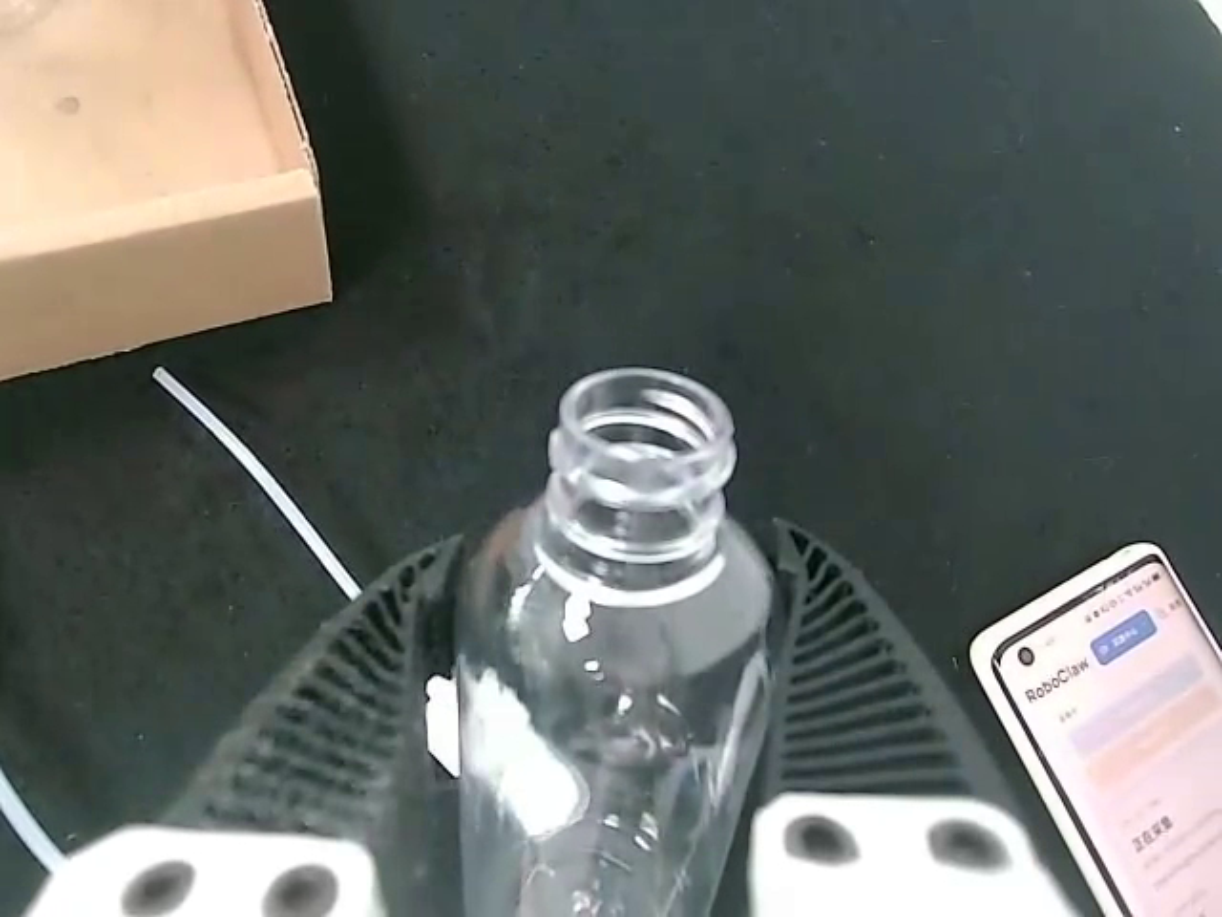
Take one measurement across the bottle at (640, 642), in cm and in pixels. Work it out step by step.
Actual size: about 4.0 cm
Opposite edges: (459, 642), (764, 642)
Apparent size = 764 - 459 = 305 px
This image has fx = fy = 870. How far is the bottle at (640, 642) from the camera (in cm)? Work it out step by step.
Depth = focal length * actual size / apparent size = 870 * 4.0 / 305 = 11.4 cm
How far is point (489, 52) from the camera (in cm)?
26.2
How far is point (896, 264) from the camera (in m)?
0.27
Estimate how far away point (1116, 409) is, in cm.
27.3
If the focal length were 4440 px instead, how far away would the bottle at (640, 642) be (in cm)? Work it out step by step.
Depth = focal length * actual size / apparent size = 4440 * 4.0 / 305 = 58.2 cm
